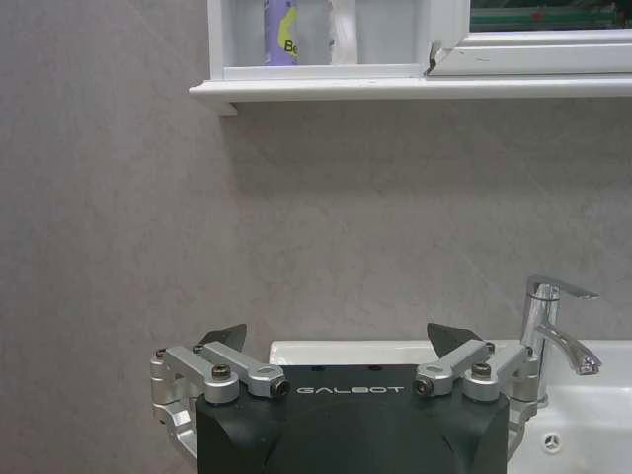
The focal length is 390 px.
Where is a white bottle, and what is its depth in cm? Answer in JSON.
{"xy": [343, 24], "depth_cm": 55.2}
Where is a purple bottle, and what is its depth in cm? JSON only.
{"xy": [288, 53], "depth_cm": 49.9}
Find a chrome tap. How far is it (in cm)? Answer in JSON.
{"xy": [540, 330], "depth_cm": 54.5}
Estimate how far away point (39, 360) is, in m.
0.681
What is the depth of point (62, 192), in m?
0.636
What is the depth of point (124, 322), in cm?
66.3
